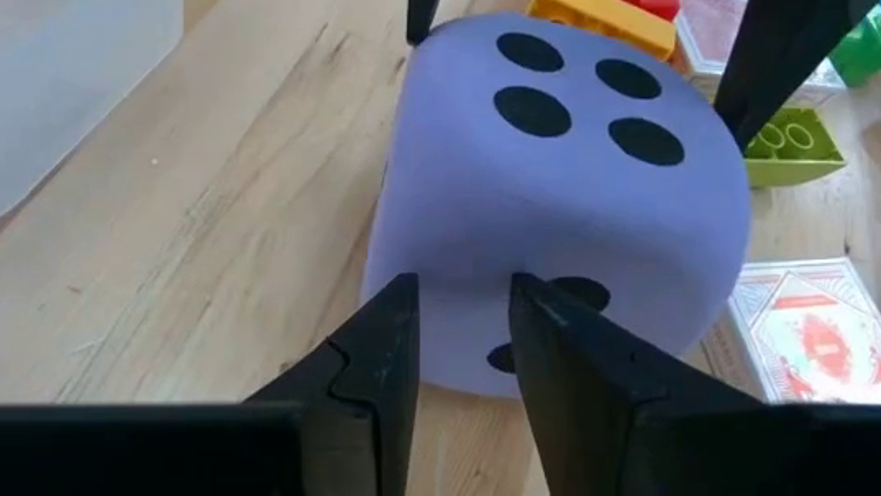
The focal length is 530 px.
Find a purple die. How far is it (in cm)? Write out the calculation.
Pixel: (563, 178)
Edge pixels: (386, 180), (743, 254)
Size in pixels = sqrt((743 - 386)**2 + (254 - 180)**2) = 365 px
Physical size ~ 7.5 cm
Distance from the camera = focal length * physical size / size in pixels = 530 * 7.5 / 365 = 10.9 cm
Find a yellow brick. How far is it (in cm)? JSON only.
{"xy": [568, 2], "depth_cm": 22.6}
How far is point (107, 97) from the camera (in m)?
0.18
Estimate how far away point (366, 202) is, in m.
0.19
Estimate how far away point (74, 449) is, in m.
0.04
